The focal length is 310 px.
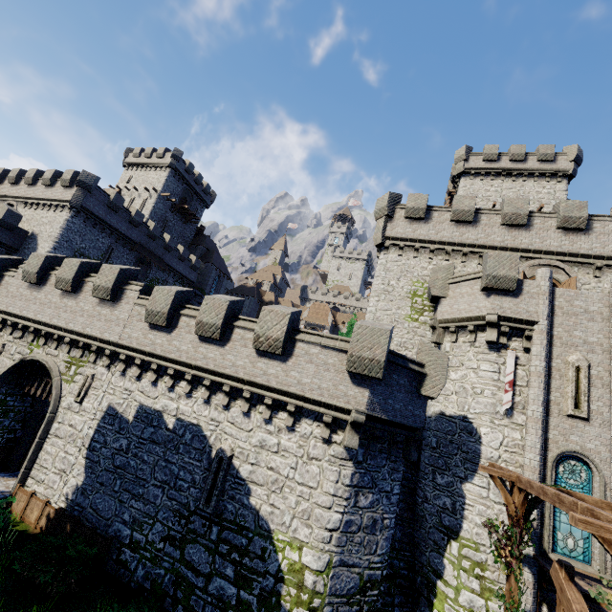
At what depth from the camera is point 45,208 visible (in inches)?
1259

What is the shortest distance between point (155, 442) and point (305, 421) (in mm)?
6849

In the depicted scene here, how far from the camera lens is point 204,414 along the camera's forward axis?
13203mm

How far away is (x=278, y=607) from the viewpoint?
10195mm

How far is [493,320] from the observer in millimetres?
14602

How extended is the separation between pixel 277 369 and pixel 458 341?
398 inches

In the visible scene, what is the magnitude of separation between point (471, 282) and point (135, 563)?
19711mm

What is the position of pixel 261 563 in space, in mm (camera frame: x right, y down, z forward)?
(-1563, 9060, 10758)

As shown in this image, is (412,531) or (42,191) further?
(42,191)

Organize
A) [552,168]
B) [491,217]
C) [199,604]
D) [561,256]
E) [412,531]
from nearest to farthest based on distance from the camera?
[199,604], [412,531], [561,256], [491,217], [552,168]

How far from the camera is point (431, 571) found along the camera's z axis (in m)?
13.4

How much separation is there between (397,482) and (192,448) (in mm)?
8463

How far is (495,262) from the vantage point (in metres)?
15.1

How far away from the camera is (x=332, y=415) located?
1141 cm

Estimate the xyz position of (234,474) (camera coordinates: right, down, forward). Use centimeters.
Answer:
(-280, 663, 1202)

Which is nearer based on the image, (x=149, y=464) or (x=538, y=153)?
(x=149, y=464)

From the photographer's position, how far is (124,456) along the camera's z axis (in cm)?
1352

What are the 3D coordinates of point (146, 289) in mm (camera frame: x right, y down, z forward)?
(-8439, -887, 16219)

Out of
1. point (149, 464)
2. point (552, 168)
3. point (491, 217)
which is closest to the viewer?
point (149, 464)

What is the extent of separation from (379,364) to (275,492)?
6152 millimetres

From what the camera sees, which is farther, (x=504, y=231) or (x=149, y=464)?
(x=504, y=231)

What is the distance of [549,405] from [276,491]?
12.2 m

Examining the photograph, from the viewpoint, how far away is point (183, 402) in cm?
1366
